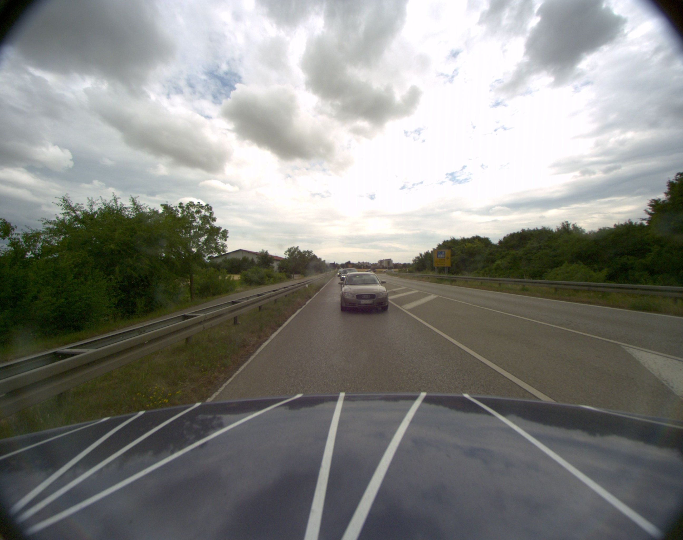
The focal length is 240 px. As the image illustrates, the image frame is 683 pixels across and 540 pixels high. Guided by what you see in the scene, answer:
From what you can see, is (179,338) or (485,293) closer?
(179,338)

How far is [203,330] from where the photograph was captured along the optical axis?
446cm

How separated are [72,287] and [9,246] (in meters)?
1.41

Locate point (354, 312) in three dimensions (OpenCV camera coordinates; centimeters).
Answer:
(45, 151, 904)

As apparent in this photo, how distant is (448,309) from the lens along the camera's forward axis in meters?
9.22

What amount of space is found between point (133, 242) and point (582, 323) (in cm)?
1453

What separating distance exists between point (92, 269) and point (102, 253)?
768 millimetres

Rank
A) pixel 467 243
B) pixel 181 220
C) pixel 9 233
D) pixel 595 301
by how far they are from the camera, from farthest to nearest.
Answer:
pixel 467 243 → pixel 181 220 → pixel 595 301 → pixel 9 233

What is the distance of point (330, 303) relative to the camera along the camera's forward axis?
38.8 ft

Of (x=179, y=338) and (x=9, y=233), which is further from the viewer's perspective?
(x=9, y=233)

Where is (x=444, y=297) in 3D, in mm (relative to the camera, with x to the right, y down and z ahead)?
(5546, 1329, 13036)

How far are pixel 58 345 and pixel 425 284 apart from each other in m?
22.4

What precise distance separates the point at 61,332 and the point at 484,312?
42.4 feet

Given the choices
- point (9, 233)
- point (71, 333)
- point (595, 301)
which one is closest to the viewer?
point (9, 233)

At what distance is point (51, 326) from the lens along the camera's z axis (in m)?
5.88

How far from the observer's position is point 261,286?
81.6ft

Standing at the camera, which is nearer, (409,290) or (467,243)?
(409,290)

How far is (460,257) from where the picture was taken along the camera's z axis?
37.0m

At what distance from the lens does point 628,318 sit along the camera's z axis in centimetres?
705

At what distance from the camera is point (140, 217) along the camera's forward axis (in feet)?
32.2

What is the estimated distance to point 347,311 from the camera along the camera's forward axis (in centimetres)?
825

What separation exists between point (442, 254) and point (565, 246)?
10619mm

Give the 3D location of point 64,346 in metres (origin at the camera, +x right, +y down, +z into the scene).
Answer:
(-6.33, 1.68, 5.45)
